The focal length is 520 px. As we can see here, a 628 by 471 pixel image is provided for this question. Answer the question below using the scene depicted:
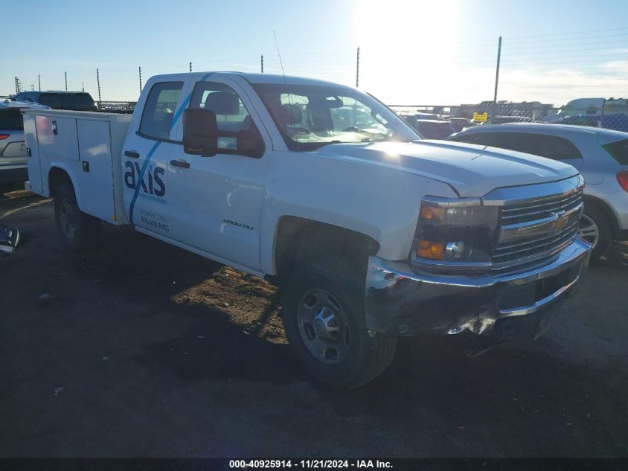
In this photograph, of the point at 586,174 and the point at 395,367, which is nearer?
the point at 395,367

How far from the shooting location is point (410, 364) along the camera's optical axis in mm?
3937

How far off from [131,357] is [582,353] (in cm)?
353

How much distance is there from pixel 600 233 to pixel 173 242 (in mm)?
4807

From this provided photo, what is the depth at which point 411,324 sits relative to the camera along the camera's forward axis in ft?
9.33

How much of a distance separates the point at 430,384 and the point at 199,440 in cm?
163

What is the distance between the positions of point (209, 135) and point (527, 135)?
182 inches

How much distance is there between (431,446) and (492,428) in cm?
45

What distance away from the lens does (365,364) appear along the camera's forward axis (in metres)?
3.23

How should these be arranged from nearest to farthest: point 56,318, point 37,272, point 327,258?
point 327,258
point 56,318
point 37,272

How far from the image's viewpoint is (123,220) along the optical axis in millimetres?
5322

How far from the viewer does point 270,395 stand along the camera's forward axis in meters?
3.48

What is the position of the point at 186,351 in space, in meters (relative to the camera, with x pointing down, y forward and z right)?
(0.90, 4.08, -0.99)

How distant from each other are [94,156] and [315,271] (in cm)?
331

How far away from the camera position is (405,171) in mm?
2982

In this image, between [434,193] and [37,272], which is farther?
[37,272]

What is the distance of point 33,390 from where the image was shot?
3494mm

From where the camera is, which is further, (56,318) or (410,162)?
(56,318)

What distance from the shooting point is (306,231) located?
11.6ft

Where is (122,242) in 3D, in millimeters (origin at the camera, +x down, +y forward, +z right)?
(90, 7061, -2583)

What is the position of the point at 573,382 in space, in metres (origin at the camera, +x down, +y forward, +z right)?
(1.05, 3.73, 1.85)

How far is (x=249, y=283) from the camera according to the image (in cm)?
560

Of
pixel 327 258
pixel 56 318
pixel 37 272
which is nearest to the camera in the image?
pixel 327 258
